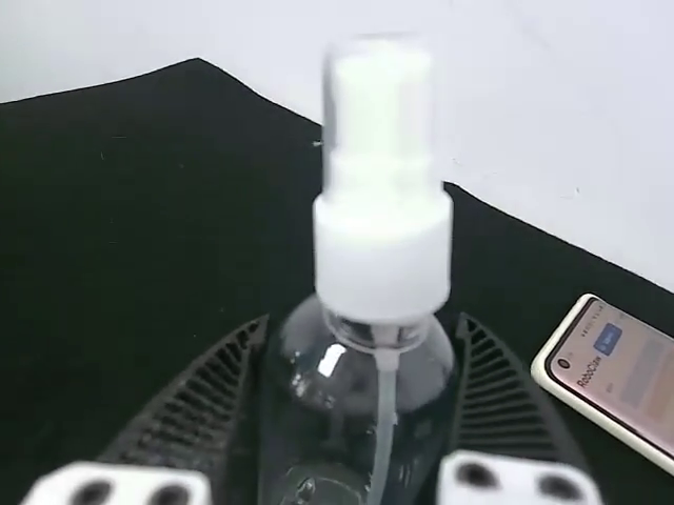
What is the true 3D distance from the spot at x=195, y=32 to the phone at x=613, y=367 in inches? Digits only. 16.8
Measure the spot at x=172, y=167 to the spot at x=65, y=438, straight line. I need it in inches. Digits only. 7.2
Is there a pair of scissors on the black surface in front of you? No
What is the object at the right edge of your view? A phone in a pale case
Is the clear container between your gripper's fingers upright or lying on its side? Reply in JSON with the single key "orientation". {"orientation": "upright"}
